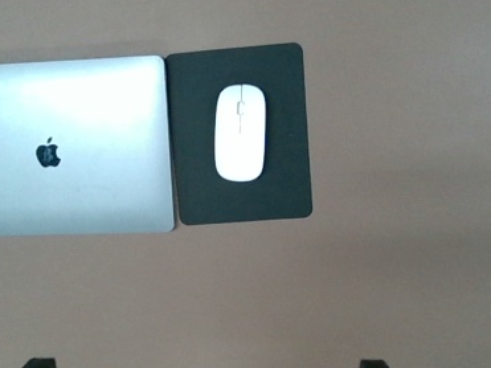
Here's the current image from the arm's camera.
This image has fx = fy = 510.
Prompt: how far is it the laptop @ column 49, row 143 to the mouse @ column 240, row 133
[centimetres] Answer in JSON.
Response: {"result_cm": 23.3}

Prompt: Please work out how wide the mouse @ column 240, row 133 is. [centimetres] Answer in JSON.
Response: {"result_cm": 5.9}

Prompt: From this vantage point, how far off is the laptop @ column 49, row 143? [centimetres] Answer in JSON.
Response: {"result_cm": 62.3}

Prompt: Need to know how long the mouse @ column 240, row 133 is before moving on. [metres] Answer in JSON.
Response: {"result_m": 0.113}

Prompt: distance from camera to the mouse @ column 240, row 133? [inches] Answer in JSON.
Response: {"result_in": 23.5}

